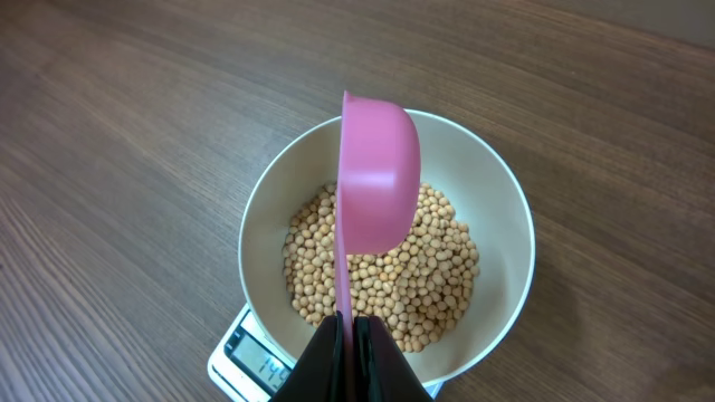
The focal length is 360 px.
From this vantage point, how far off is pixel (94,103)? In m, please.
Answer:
0.438
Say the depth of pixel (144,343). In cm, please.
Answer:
30.5
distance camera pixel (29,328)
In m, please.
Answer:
0.328
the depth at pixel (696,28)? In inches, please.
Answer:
13.5
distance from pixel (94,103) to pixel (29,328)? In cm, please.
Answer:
26.1
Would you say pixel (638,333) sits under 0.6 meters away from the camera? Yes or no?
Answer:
yes
